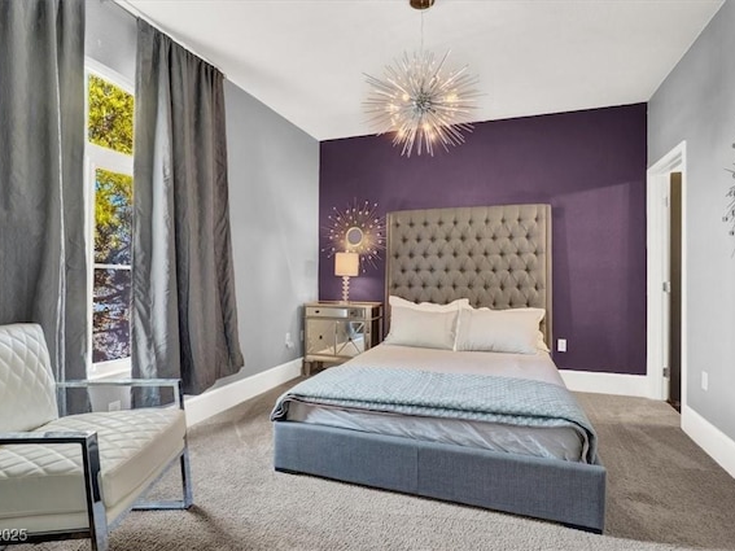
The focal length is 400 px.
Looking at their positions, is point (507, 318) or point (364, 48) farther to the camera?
point (507, 318)

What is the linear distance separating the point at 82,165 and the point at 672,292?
182 inches

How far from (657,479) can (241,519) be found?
222 cm

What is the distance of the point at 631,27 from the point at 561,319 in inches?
97.9

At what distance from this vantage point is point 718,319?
2448 mm

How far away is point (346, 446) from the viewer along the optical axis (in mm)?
2147

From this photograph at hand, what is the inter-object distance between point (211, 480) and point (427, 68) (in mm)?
2872

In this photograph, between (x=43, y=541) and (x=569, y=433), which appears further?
(x=569, y=433)

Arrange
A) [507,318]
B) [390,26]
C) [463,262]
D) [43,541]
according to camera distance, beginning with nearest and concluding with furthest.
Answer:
[43,541], [390,26], [507,318], [463,262]

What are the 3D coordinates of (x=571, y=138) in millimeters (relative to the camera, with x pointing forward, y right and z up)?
(3983, 2017, 1361)

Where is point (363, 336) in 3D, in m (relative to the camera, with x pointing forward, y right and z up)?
(4.29, -0.04, -0.65)

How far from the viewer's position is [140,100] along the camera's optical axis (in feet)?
8.46

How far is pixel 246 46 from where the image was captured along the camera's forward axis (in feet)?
9.49

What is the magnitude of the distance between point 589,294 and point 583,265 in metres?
0.29

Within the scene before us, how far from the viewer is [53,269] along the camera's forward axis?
1992 mm

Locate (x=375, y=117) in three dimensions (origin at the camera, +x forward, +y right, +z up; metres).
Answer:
(4.20, 0.08, 1.65)

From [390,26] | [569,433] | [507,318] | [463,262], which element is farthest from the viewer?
[463,262]

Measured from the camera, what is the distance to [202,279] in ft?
9.65

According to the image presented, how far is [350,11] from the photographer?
97.5 inches

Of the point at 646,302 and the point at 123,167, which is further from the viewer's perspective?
the point at 646,302

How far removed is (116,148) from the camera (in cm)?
267

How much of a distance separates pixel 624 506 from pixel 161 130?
11.3ft

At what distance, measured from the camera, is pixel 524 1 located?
2.38 m
